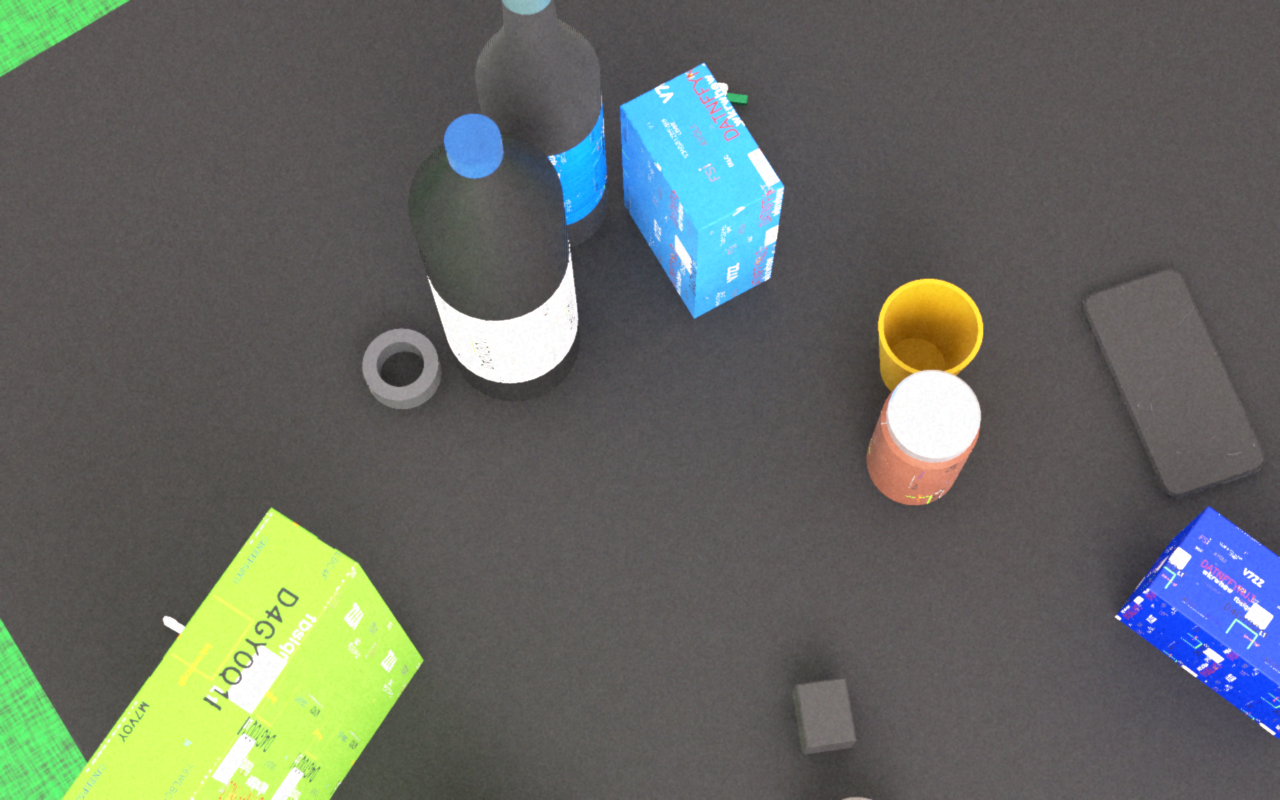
I need the actual distance from the jar located at (923,437) to the box located at (699,189), not the on-screen one. I need it in inches.
8.0

I need the actual distance from pixel (1210,390) to pixel (717,303), not the on-screen one. I need it in inches.
13.2

I need the actual distance from pixel (740,58) to the block located at (824,716), not the on-screen one. I need it in inches.
18.9

I need the actual distance from pixel (119,544) to pixel (388,707), not the on-screen one. I need it in inches.
8.4

I need the actual distance from pixel (309,644) to pixel (912,434), not the on-screen one. I need it in inches.
15.7

Distance of pixel (119,544) from the lens? I need it in inches.
48.9

How far does the box located at (699,189) lie from the point of view of this shot? I need it in inches.
45.3

depth of the jar located at (923,437)
I need it in inches.
45.0

